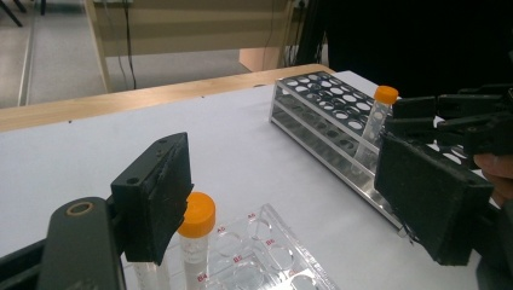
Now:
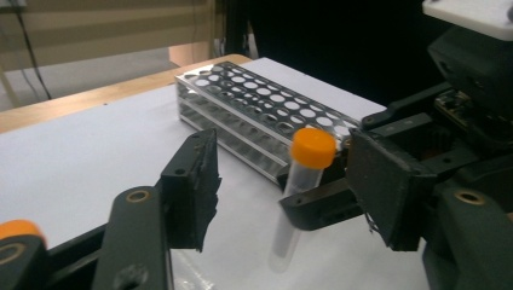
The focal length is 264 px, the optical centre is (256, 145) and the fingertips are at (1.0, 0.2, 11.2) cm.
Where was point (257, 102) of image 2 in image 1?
[357, 115]
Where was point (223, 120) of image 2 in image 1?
[317, 128]
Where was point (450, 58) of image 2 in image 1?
out of view
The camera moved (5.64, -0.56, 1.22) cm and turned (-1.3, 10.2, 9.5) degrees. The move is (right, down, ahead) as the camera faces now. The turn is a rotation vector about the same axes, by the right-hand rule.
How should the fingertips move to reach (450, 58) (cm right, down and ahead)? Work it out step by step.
Match in image 1: out of view, so can't triangulate
Estimated depth ≈ 12.6 cm
Right of the camera = (x - centre x) × depth / focal length = (450 - 256) × 12.6 / 264 = 9.3 cm
Down from the camera = (y - centre y) × depth / focal length = (58 - 145) × 12.6 / 264 = -4.2 cm
From the fingertips = (right, down, depth) - fingertips = (9.3, -4.2, 12.6) - (1.0, 0.2, 11.2) = (8.3, -4.4, 1.4) cm
Between the fingers? no
